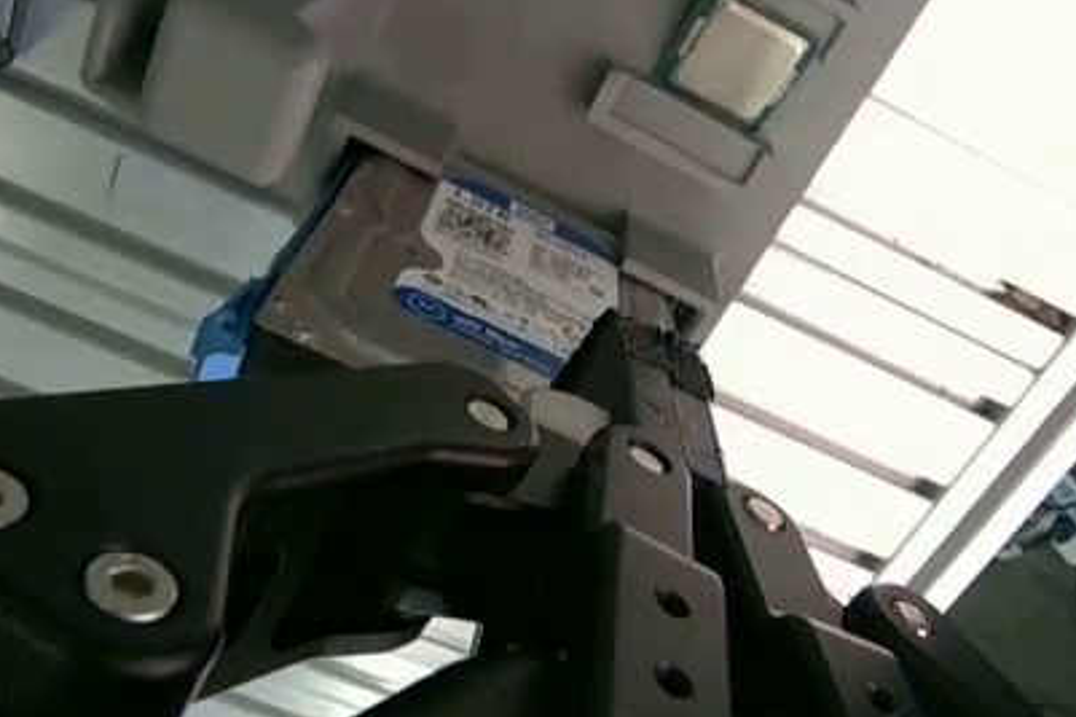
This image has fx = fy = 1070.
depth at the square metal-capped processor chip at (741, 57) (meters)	0.314
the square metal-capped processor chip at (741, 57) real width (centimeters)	3.5
